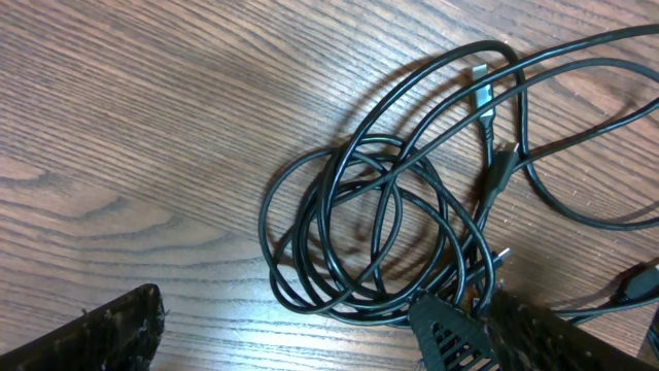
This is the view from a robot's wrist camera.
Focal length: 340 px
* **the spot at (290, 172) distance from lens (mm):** 188
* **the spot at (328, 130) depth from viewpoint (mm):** 188
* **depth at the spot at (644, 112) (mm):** 200
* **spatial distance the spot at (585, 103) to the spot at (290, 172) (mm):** 181
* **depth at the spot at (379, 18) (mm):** 179
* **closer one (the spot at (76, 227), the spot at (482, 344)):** spot at (482, 344)
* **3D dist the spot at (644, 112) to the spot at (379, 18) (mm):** 170
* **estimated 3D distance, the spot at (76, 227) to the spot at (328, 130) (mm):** 151
